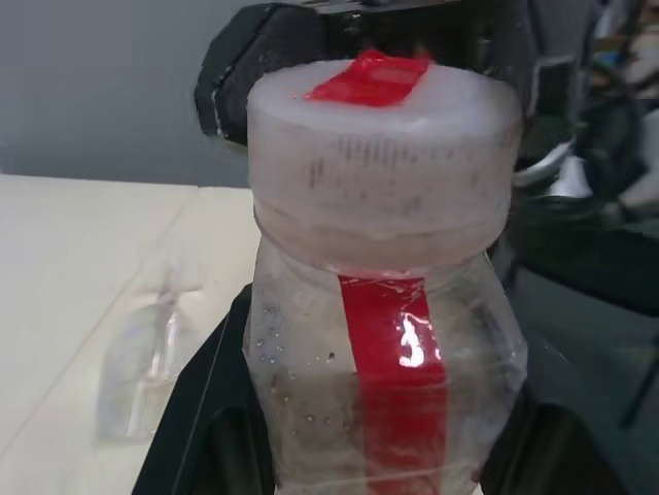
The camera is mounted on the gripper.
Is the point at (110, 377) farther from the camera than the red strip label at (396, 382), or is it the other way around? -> the point at (110, 377)
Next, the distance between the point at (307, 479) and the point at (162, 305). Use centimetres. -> 30.9 cm
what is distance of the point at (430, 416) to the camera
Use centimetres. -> 5.8 cm
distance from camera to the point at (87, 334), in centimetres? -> 31.1 cm
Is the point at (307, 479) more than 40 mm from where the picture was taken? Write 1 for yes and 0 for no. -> 1
